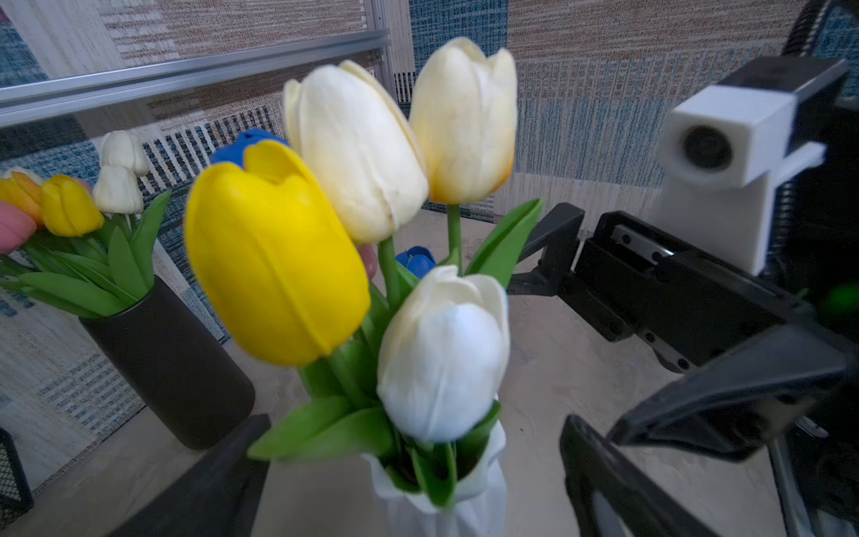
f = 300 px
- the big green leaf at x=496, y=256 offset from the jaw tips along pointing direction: 4 cm
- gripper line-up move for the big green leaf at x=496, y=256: 3 cm to the right; 4 cm up
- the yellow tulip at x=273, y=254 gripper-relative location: 2 cm to the left; 6 cm up; 1 cm back
